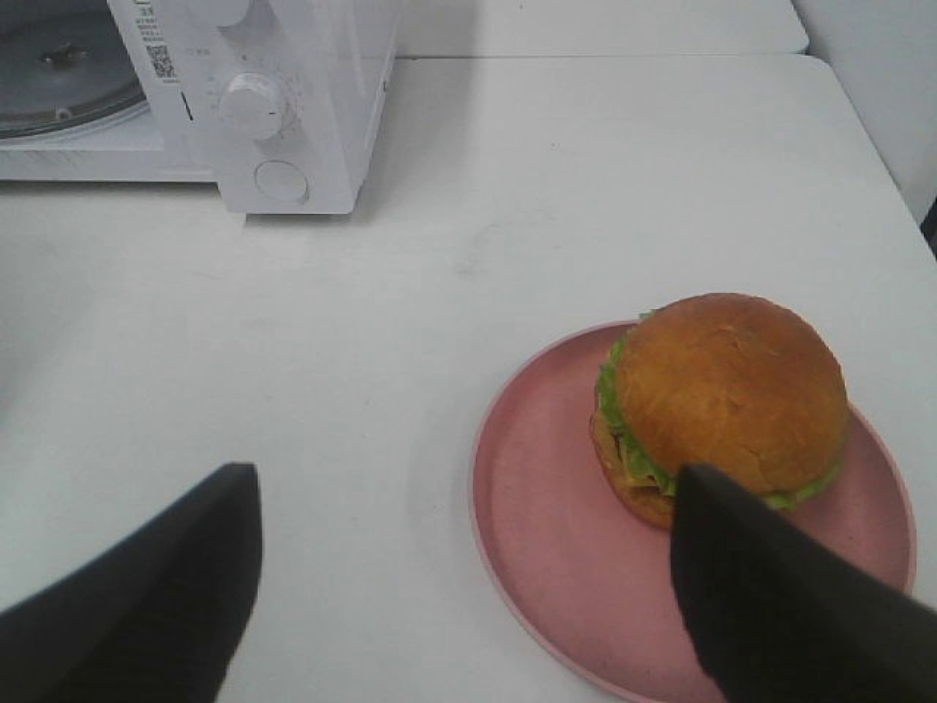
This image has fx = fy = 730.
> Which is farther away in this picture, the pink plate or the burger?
pink plate
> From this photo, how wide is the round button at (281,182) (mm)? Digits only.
37
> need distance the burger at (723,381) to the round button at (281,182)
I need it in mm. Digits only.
334
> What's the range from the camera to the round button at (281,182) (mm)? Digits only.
508
